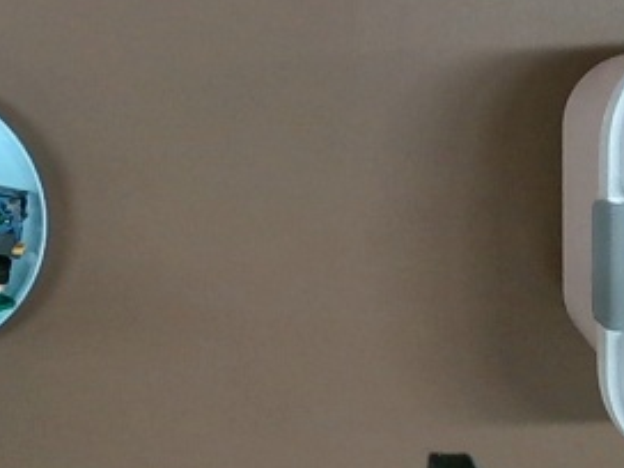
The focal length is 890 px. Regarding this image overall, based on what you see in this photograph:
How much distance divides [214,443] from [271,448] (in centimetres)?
4.0

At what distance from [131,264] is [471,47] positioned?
26.5cm

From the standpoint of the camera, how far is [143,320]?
1.977ft

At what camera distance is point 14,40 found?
0.551m

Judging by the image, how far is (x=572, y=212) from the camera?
55.2cm

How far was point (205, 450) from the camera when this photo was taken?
2.061 ft

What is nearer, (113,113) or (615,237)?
(615,237)

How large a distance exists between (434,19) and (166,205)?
0.212m

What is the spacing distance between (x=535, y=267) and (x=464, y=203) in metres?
0.066

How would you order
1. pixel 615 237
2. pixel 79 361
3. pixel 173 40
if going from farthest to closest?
pixel 79 361 > pixel 173 40 > pixel 615 237

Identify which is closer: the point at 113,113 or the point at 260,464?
the point at 113,113

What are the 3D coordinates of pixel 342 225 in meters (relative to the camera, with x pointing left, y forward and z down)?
(-0.020, 0.598, -0.006)

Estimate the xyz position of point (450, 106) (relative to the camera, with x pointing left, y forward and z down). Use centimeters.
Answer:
(-9.0, 58.5, -8.4)

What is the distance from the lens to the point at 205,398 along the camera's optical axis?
619 mm

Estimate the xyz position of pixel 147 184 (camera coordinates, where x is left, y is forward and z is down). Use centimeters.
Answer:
(10.9, 58.1, -3.3)

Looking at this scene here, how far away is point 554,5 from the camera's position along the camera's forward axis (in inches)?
22.62

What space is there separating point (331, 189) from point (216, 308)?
11.1cm

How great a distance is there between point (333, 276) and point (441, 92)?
0.141 metres

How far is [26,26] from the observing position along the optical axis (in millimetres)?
550

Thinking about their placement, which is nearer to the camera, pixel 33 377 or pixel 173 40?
pixel 173 40

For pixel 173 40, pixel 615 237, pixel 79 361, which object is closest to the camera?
pixel 615 237

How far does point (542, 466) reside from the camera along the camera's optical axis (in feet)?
2.133

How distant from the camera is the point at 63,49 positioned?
55.5cm
